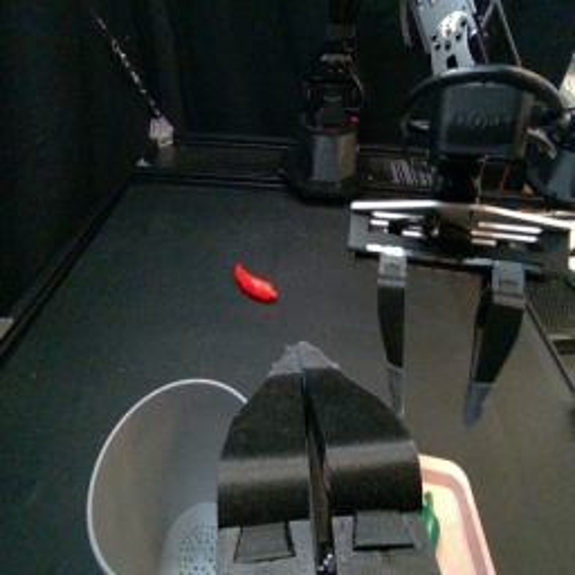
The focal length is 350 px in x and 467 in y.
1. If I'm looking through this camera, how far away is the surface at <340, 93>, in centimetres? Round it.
74 centimetres.
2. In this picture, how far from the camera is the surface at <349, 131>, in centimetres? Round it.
76 centimetres.
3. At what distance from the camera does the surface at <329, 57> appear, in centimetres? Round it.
71 centimetres.
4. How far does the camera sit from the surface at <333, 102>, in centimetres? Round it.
73 centimetres.
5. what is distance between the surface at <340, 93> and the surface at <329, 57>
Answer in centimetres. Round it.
6 centimetres.
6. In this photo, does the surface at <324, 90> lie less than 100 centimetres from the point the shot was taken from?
Yes.
